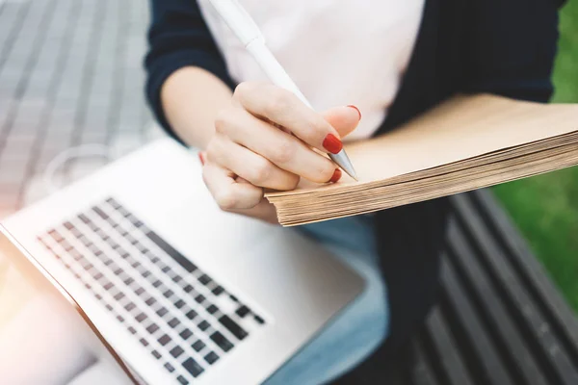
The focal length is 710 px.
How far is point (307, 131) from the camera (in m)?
0.71
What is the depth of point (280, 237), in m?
0.94
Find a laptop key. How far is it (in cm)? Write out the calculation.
Position in the image: (171, 252)
Endpoints: (147, 232), (194, 270)
Apparent span = sqrt((194 - 147)^2 + (270 - 232)^2) = 60 px
True span: about 7.5 cm
Distance from the camera = focal length * true span / apparent span = 710 * 7.5 / 60 = 88.8 cm
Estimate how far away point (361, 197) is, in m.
0.67
